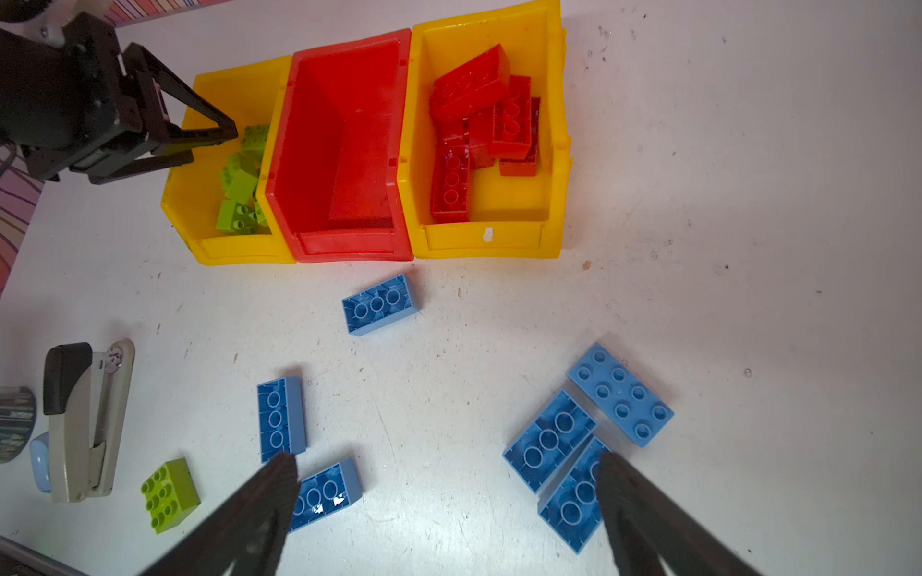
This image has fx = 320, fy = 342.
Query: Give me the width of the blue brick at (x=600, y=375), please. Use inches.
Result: 1.2 inches
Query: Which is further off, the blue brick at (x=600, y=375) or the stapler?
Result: the stapler
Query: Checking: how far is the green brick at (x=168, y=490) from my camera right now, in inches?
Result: 11.8 inches
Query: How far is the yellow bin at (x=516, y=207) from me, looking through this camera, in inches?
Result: 11.6 inches
